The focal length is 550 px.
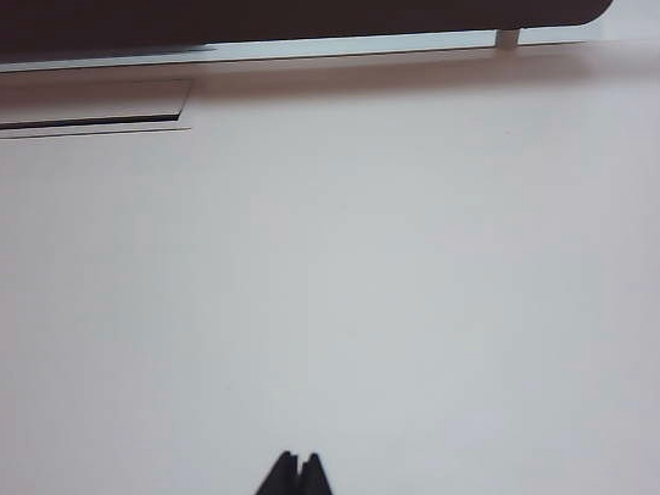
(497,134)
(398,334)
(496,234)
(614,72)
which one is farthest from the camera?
(614,72)

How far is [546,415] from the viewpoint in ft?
0.766

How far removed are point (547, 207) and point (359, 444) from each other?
0.211 meters

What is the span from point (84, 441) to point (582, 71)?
526mm

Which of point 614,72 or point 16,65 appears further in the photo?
point 16,65

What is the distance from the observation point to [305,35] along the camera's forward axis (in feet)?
1.869

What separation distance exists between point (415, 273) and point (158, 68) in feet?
1.305

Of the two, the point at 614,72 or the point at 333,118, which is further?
the point at 614,72

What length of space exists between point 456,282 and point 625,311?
0.284ft

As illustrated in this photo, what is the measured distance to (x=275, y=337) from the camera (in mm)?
277

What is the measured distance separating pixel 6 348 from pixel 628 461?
28.7 centimetres

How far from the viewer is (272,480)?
8.8cm

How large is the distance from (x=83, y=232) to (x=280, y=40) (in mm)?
325

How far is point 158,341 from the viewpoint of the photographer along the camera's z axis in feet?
0.912

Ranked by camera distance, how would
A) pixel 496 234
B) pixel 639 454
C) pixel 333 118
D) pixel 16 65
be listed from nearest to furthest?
pixel 639 454
pixel 496 234
pixel 333 118
pixel 16 65

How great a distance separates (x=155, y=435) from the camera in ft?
0.773

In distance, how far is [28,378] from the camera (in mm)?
263

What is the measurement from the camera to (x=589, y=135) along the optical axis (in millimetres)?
431

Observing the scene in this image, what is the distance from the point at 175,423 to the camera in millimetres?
239

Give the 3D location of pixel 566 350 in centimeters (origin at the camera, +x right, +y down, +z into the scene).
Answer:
(11.4, 4.9, 26.1)

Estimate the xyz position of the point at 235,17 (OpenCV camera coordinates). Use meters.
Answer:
(-0.092, -0.224, 0.555)

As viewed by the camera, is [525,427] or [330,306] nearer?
[525,427]

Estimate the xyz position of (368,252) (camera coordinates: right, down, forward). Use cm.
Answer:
(2.3, 0.3, 32.7)
